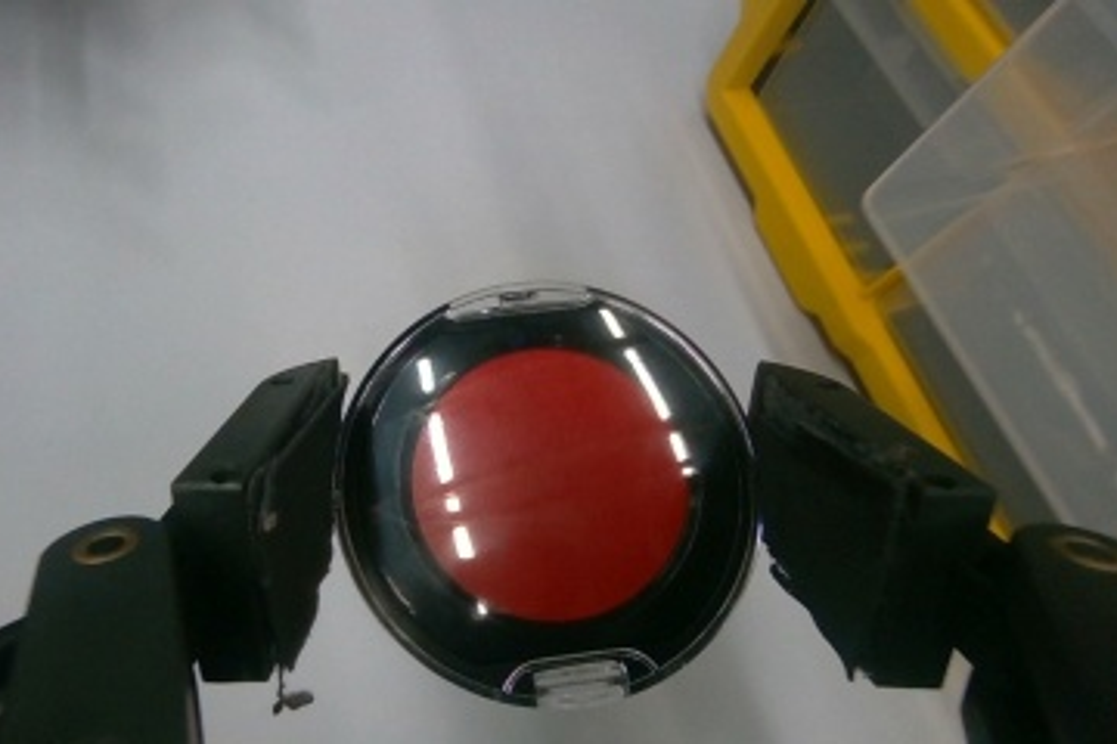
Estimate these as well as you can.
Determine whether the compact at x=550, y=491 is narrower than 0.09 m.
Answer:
Yes
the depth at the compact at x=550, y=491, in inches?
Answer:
3.2
